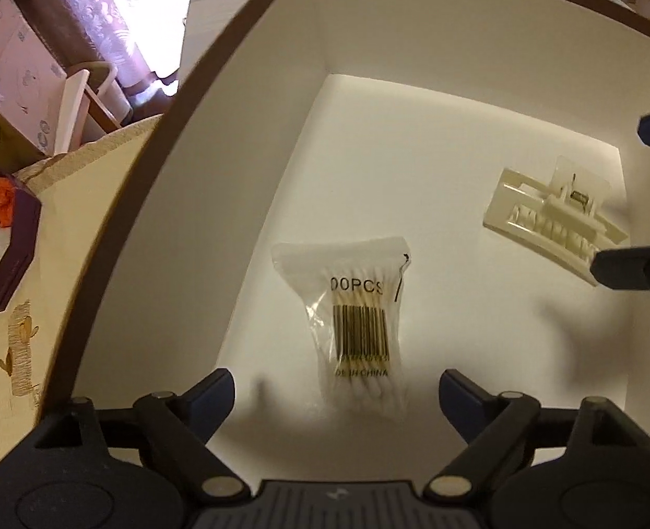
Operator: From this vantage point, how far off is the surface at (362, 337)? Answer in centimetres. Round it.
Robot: About 18 centimeters
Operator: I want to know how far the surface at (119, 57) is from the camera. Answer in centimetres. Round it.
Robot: About 120 centimeters
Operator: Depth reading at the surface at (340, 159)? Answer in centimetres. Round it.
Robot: About 25 centimeters
